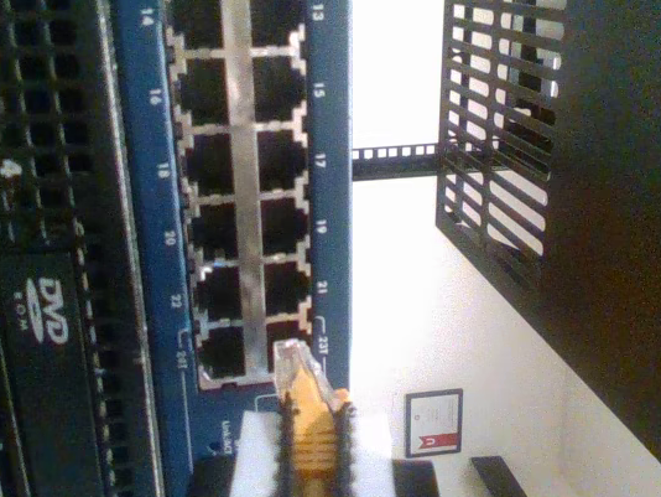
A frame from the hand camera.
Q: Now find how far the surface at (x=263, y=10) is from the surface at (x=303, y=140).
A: Estimated: 2.6 centimetres.
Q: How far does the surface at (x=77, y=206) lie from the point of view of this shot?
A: It's 13.7 centimetres away.
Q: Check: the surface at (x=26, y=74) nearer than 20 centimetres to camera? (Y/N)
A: Y
